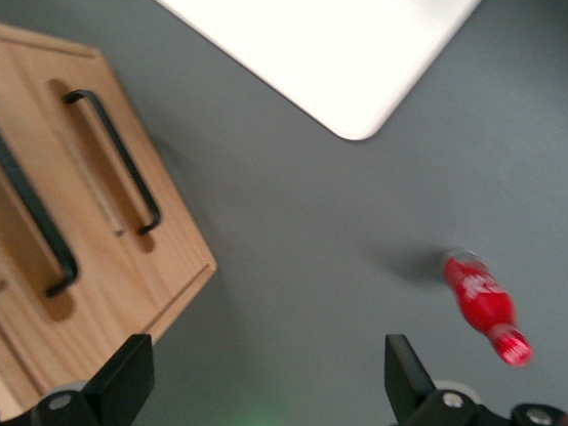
Depth of point (69, 88) from the viewer? No need to be exact.
Roughly 44 cm from the viewpoint.
Please determine how far apart point (566, 320) and point (93, 182) are. No need to be exact.
Around 62 cm.
Is point (8, 217) nearer to the camera than point (395, 65), or the other way round?
Point (8, 217) is the nearer one.
What's the distance between point (8, 217) and point (69, 88)? No need to be exact.
Around 20 cm, point to point.
distance from camera to point (463, 16)? No need to be exact.
The depth is 45 cm.
When you look at this photo, can you tell me which of the two, point (551, 259) or point (93, 182), is positioned farther away from the camera that took it?
Point (551, 259) is deeper.
Camera-to-point (566, 320) range? No need to be exact.
53 cm from the camera.
